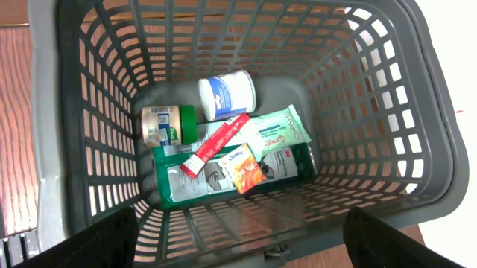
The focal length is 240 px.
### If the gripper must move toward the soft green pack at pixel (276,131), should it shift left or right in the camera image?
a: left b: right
b

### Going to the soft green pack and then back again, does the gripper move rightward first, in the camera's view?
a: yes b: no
a

